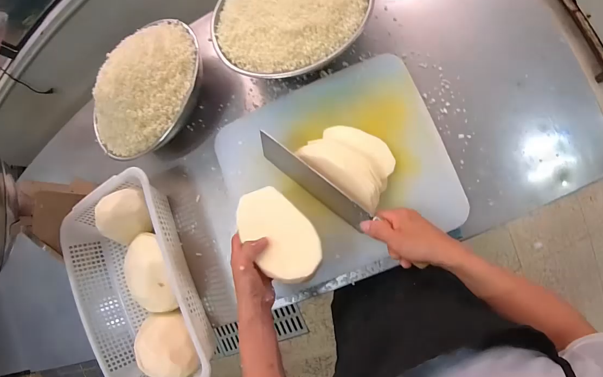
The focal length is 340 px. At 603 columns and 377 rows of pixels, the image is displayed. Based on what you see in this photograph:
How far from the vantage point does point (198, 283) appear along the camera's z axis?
68.3 cm

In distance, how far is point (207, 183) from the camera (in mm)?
695

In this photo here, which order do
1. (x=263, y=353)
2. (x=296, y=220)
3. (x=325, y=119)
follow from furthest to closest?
(x=325, y=119), (x=296, y=220), (x=263, y=353)

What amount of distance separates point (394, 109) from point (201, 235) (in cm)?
46.0

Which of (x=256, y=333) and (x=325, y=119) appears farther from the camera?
(x=325, y=119)

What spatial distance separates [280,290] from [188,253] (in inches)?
9.12

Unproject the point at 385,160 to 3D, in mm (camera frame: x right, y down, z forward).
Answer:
(134, -46, 524)

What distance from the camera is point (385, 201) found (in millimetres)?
544

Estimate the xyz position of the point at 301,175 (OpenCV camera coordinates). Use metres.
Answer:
(-0.001, -0.021, 0.576)

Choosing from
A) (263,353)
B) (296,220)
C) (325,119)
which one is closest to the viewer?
(263,353)

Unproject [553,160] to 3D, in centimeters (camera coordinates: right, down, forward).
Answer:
(46.6, -6.2, 49.6)

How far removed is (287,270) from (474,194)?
351 mm

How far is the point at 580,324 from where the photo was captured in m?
0.274

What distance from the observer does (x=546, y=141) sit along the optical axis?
0.503 meters

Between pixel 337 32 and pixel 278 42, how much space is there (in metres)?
0.098

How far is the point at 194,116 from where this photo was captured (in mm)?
718

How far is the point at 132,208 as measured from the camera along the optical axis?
632mm

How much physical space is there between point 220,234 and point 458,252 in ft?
1.511

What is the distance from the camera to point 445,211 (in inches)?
20.33

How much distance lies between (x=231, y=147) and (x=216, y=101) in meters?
0.140

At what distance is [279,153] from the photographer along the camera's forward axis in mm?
581
